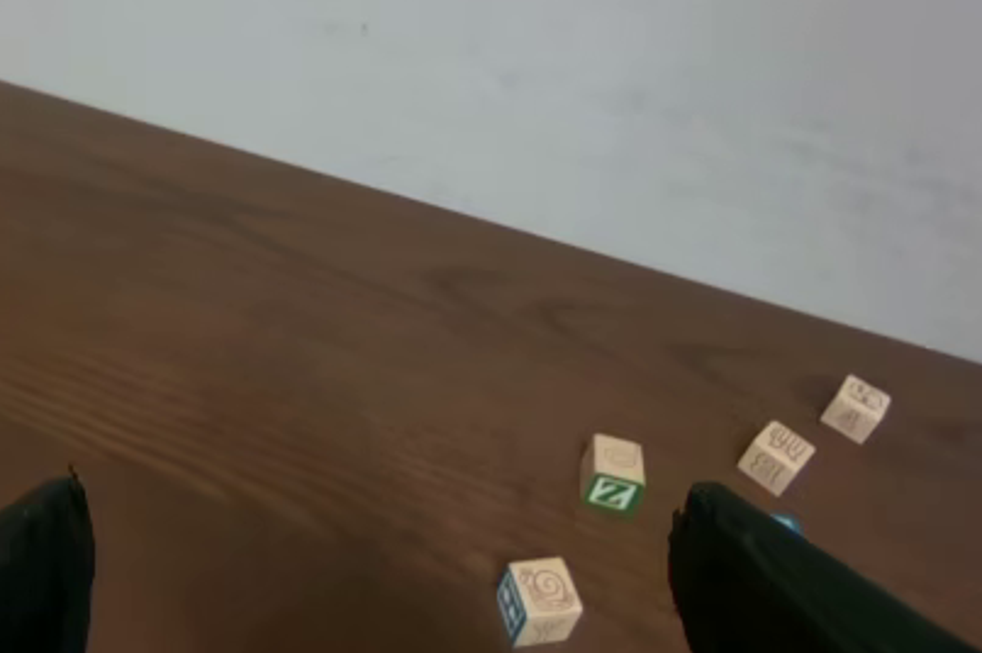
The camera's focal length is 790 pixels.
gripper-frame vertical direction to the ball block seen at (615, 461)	down
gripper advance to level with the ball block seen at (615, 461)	29.2 cm
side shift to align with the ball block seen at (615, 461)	13.4 cm to the right
